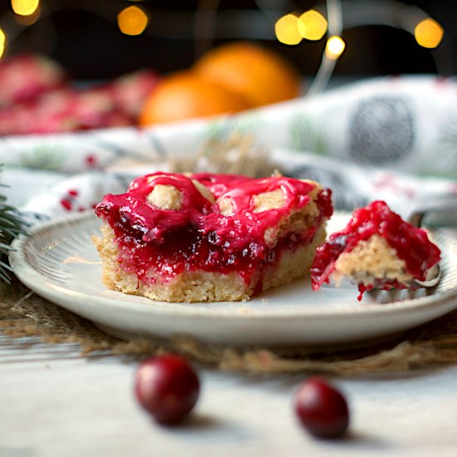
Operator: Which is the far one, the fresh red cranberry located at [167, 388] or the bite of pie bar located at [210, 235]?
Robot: the bite of pie bar
